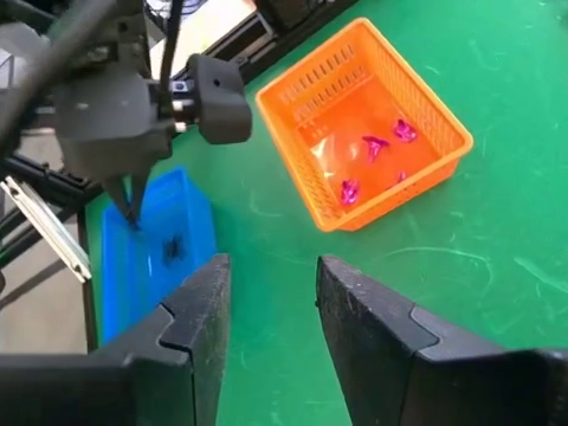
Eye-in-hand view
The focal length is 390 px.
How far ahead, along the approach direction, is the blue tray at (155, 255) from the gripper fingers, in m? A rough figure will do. 0.28 meters forward.
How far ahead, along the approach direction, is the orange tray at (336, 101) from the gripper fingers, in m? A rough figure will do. 0.28 meters forward.
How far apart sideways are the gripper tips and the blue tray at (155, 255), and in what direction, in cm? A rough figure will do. It comes to 11 centimeters left.
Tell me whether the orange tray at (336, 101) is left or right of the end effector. Right.
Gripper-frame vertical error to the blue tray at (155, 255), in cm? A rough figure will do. Shift 14 centimeters down.
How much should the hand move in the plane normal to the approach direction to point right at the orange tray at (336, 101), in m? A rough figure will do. It's 0.07 meters right and 0.03 meters up.
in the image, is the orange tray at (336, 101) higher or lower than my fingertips In the image, the orange tray at (336, 101) appears higher than the fingertips.
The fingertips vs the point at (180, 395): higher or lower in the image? In the image, the fingertips appear higher than the point at (180, 395).
